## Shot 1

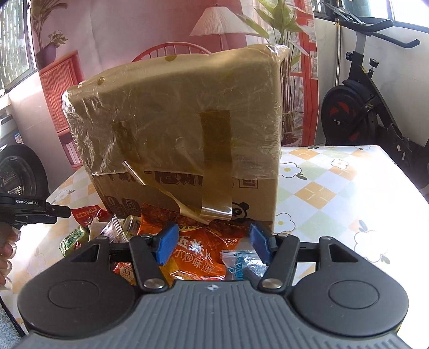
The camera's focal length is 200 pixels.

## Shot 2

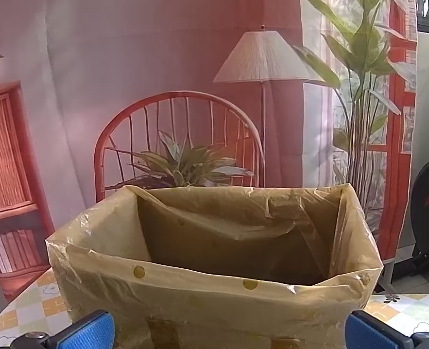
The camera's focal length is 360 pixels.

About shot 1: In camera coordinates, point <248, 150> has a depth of 7.1 inches.
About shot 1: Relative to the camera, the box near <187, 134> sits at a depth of 7.4 inches.
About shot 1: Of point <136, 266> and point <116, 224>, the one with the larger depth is point <116, 224>.
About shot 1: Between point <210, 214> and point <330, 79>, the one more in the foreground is point <210, 214>.
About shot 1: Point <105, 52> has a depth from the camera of 21.1 inches.
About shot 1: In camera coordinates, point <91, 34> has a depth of 18.8 inches.
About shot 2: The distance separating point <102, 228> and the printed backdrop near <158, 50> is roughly 18.3 inches.
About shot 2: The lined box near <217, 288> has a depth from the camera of 10.1 inches.
